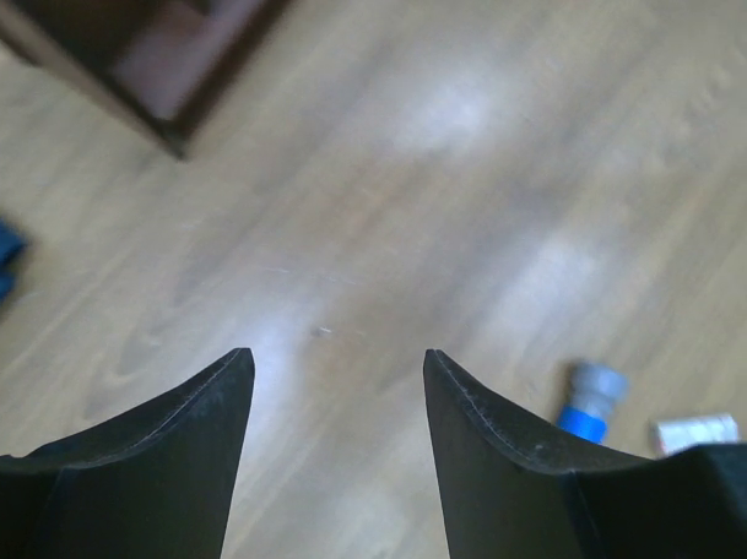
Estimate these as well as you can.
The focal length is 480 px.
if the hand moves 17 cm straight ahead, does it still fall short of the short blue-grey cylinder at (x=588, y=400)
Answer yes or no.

no

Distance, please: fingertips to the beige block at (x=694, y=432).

around 0.307 m

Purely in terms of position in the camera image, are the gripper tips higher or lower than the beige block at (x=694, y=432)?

higher

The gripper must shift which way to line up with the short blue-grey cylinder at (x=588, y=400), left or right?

right

